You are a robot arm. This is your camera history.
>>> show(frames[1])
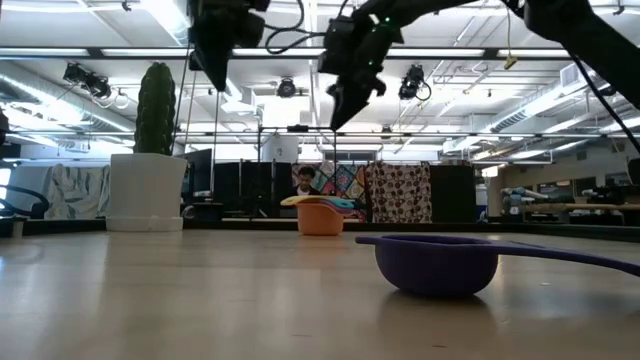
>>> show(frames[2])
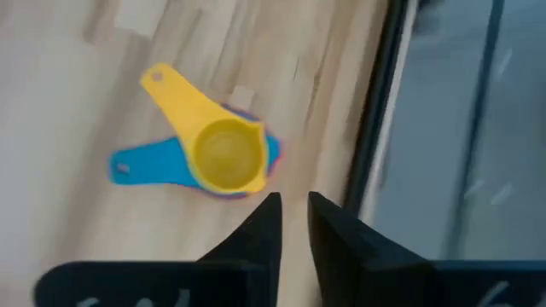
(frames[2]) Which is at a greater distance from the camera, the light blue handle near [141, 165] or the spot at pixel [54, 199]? spot at pixel [54, 199]
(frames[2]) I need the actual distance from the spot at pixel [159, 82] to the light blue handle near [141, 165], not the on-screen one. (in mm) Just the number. 72
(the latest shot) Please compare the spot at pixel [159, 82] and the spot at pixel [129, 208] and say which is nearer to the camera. spot at pixel [159, 82]
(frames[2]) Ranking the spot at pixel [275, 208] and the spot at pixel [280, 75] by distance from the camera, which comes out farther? spot at pixel [280, 75]
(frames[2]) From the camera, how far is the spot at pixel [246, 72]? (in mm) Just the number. 311
